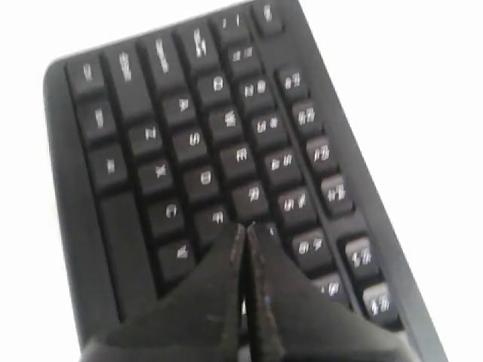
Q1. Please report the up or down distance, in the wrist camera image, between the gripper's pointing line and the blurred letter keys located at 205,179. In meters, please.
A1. 0.007 metres up

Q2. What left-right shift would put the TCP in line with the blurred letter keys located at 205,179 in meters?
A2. 0.017 metres left

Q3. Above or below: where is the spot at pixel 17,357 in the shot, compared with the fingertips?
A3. below

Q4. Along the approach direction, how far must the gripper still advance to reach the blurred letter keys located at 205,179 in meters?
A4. 0.058 metres

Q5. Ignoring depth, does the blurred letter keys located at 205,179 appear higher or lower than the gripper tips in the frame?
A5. higher

